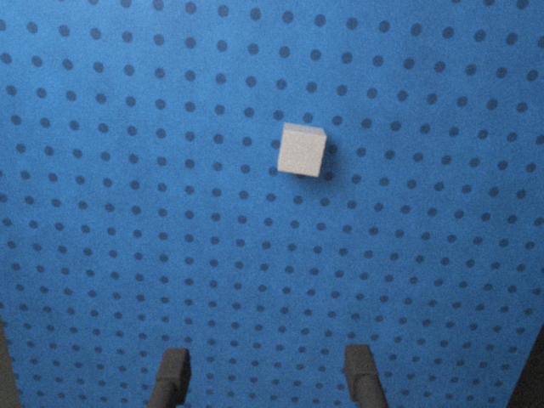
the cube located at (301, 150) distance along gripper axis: 11.0 inches
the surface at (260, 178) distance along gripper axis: 12.9 inches
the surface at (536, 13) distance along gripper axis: 12.3 inches
